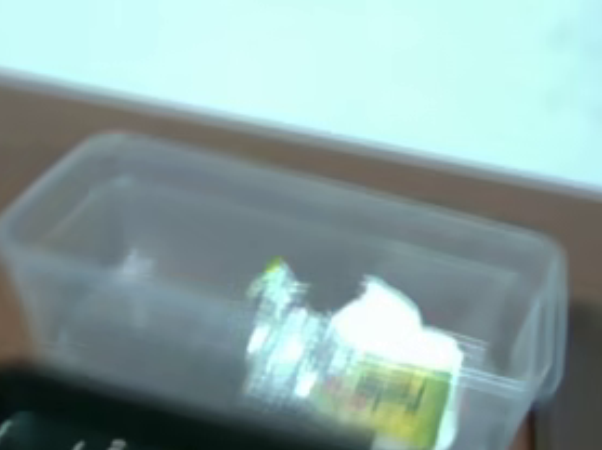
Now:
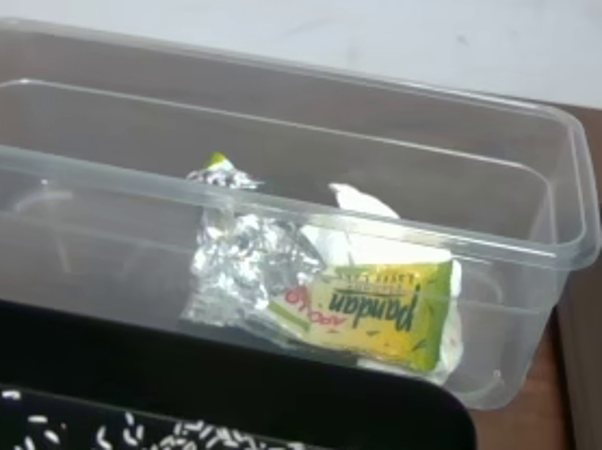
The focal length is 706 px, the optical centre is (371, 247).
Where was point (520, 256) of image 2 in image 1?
[497, 389]
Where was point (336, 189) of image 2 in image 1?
[366, 282]
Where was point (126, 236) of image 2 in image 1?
[208, 341]
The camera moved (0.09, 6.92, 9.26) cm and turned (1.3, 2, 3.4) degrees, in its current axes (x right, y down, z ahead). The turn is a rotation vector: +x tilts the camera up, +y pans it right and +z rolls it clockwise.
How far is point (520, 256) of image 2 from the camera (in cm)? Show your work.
In image 1: (497, 389)
Lens distortion: small
Corrected for the turn = (497, 389) rotated by (-1.3, -2, -3.4) degrees = (481, 398)
Disparity in y = 398 - 256 = 142 px
Pixels from centre = 398 - 247 = 151 px
Depth = (focal length × move down - pixels from centre × move ahead) / disparity = (706 × 6.92 - 151 × 9.26) / 142 = (4885.52 - 1398.26) / 142 = 3487.26 / 142 = 24.6 cm
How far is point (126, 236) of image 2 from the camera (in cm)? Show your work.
In image 1: (208, 341)
Lens distortion: small
Corrected for the turn = (208, 341) rotated by (-1.3, -2, -3.4) degrees = (188, 369)
Disparity in y = 369 - 236 = 133 px
Pixels from centre = 369 - 247 = 122 px
Depth = (focal length × move down - pixels from centre × move ahead) / disparity = (706 × 6.92 - 122 × 9.26) / 133 = (4885.52 - 1129.72) / 133 = 3755.8 / 133 = 28.2 cm
